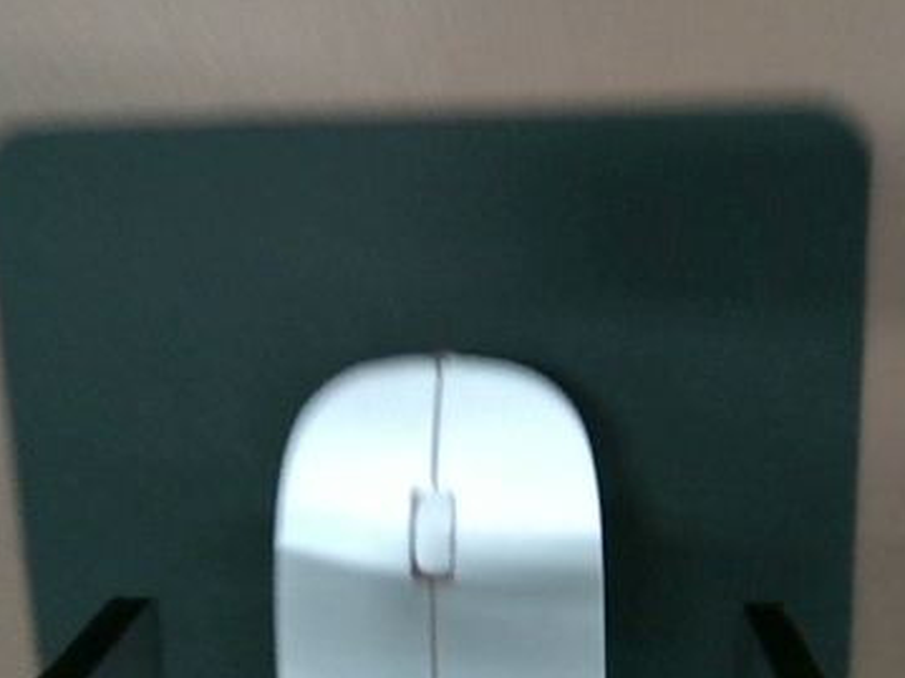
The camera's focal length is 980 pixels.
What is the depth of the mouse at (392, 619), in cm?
16.5
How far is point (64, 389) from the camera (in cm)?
19.0
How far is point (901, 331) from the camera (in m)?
0.174
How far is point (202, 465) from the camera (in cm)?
19.0
